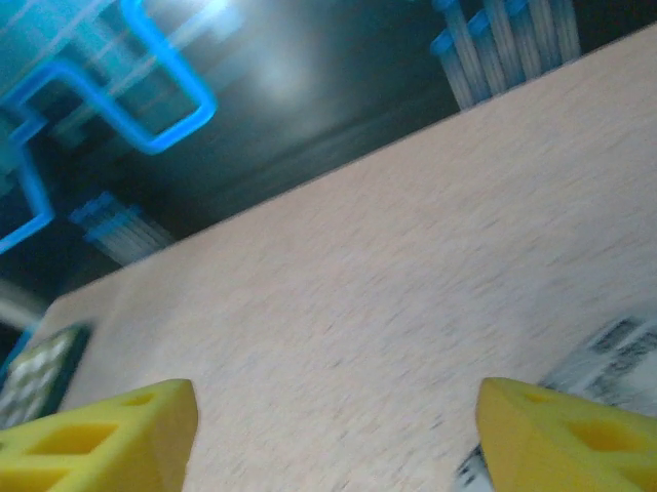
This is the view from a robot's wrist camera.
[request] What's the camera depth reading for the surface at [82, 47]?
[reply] Approximately 447 mm.
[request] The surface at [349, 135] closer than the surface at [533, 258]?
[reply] no
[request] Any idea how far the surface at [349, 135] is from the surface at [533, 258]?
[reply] I'd say 279 mm.
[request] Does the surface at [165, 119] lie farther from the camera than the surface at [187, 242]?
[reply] no
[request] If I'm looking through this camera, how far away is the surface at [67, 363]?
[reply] About 606 mm from the camera.
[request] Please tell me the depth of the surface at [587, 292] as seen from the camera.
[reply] It's about 271 mm away.
